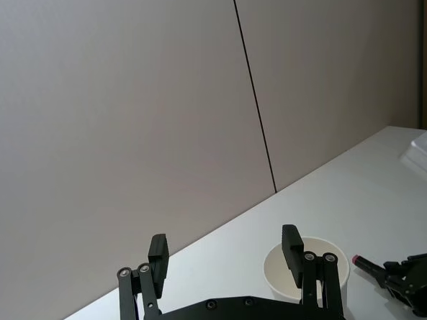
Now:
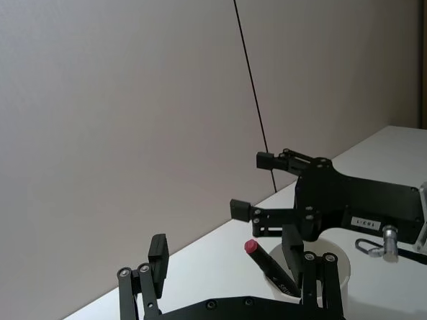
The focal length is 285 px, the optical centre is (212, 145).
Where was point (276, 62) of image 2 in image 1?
[276, 62]
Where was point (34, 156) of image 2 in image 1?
[34, 156]
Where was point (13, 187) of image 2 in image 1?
[13, 187]
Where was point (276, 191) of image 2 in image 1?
[276, 191]
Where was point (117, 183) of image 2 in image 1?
[117, 183]
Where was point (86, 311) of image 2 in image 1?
[86, 312]
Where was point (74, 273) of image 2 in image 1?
[74, 273]
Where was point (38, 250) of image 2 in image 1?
[38, 250]
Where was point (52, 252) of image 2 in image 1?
[52, 253]
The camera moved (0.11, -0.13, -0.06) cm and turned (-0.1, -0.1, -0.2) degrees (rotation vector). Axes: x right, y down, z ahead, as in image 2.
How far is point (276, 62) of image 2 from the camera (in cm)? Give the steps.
Match in image 1: (276, 62)
Lens distortion: small
Corrected for the turn = (276, 62) rotated by (0.1, 0.1, 0.2) degrees = (277, 62)
Shift in x = 277 - 276 = 1 px, too small to triangulate
Estimated depth ≈ 57.1 cm
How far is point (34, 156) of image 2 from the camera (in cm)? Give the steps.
Match in image 1: (34, 156)
Lens distortion: small
Corrected for the turn = (34, 156) rotated by (0.1, 0.1, 0.2) degrees = (35, 155)
Shift in x = 35 - 34 = 1 px, too small to triangulate
Estimated depth ≈ 39.9 cm
